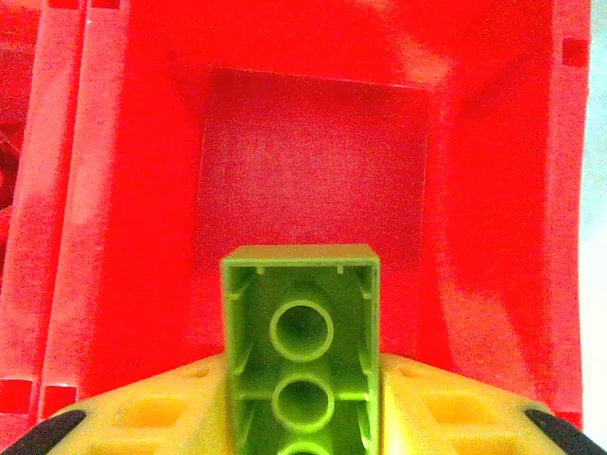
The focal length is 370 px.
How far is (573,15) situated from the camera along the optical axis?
9.1cm

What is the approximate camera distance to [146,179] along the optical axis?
100mm

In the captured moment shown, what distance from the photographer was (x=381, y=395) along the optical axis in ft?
0.27

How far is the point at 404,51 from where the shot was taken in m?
0.14

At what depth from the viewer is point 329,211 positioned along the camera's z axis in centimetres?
16.0

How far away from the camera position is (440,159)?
0.15 metres

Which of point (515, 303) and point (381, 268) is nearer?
point (515, 303)

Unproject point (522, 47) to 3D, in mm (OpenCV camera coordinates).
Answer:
(60, -50, 101)

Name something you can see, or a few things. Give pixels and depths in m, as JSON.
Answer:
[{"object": "green brick", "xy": [302, 322], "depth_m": 0.089}]

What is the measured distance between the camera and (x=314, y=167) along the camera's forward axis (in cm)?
16.0

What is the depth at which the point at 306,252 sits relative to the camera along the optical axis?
0.281 feet

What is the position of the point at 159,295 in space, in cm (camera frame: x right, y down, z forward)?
(-4.6, 2.0, 11.8)

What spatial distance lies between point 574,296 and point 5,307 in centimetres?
12.7

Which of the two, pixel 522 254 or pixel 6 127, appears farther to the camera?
pixel 6 127

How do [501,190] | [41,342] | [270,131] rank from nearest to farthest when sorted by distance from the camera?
[41,342]
[501,190]
[270,131]

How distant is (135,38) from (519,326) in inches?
4.63

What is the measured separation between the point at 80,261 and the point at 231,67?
0.362 feet

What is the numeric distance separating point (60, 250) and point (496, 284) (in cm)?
11.0
